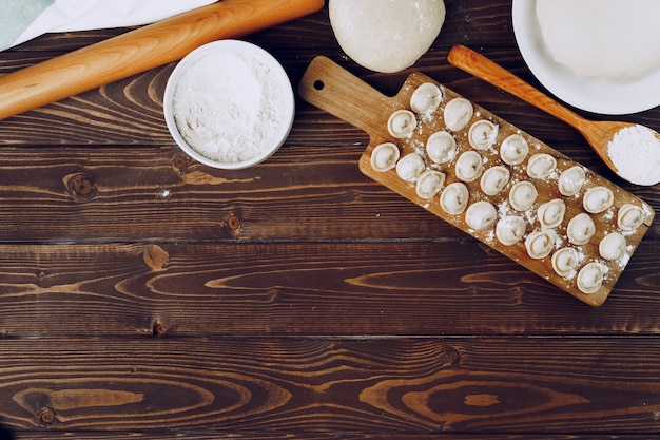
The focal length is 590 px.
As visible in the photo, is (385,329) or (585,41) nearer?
(585,41)

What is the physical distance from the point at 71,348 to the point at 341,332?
13.7 inches

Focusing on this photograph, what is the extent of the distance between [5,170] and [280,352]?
1.38ft

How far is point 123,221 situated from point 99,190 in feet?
0.16

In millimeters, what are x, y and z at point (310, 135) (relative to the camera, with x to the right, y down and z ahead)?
(-24, -105, 739)

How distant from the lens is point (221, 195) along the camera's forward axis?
2.45 ft

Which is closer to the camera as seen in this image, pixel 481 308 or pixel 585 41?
pixel 585 41

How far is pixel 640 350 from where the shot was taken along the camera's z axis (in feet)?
2.42

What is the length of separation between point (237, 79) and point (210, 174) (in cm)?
13

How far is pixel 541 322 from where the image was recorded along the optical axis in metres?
0.74

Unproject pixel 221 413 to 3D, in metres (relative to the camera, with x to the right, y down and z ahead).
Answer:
(-0.14, 0.25, 0.76)

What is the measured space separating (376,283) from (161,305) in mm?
276

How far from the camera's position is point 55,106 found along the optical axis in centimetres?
75

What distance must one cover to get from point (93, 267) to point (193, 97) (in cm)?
26

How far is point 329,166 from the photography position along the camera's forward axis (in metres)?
0.74

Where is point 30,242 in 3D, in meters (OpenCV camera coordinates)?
(-0.38, 0.03, 0.76)

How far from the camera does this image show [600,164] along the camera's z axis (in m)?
0.72

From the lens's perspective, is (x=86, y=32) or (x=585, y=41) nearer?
(x=585, y=41)

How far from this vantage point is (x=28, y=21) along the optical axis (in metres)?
0.71

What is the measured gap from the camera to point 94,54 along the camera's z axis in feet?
2.30

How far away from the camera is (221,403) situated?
29.9 inches
